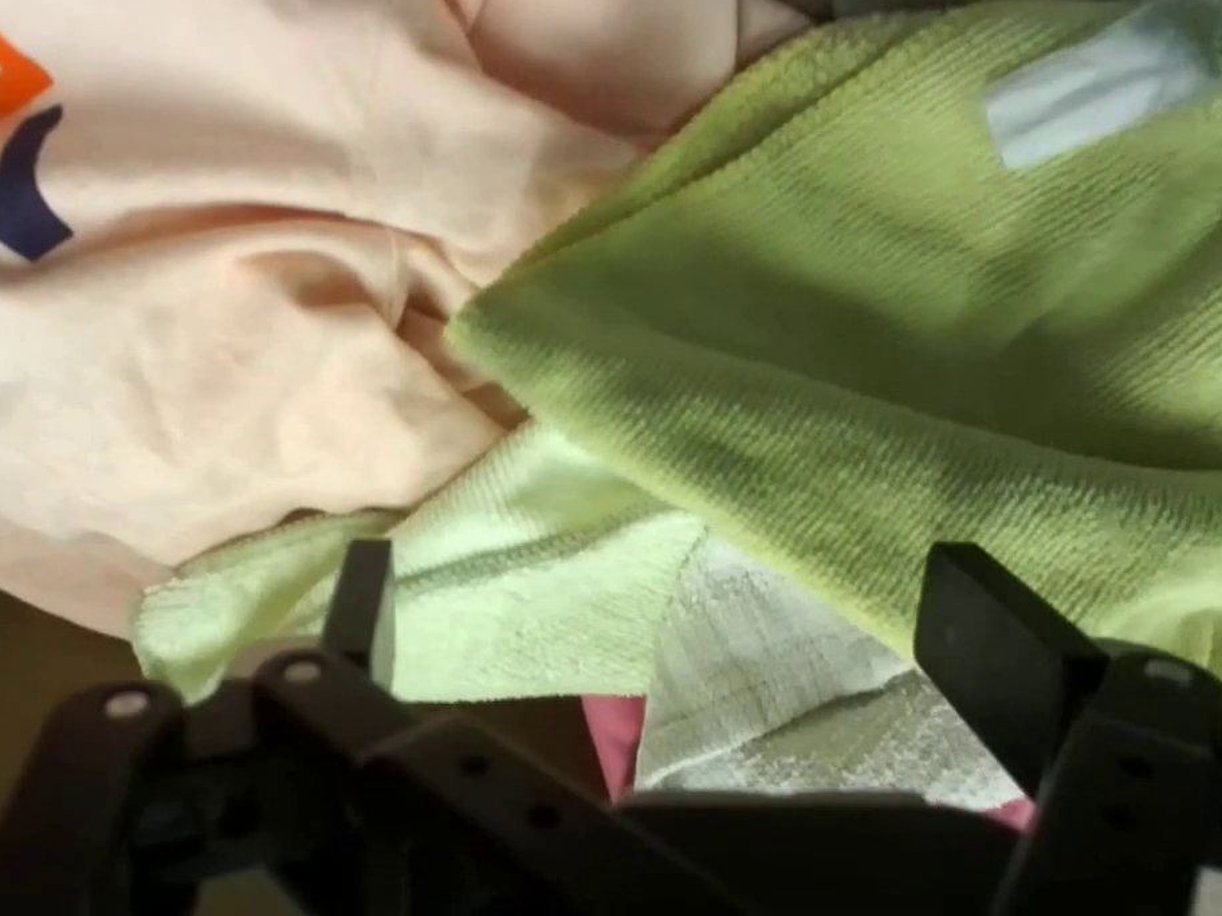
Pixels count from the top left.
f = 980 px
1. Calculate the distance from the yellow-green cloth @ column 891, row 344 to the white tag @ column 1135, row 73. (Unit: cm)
Roughly 6.2 centimetres.
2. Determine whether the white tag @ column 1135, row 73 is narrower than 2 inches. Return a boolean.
True
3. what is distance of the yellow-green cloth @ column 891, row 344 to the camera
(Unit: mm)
The depth is 206 millimetres.
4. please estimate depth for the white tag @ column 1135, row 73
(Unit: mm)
Roughly 173 millimetres.
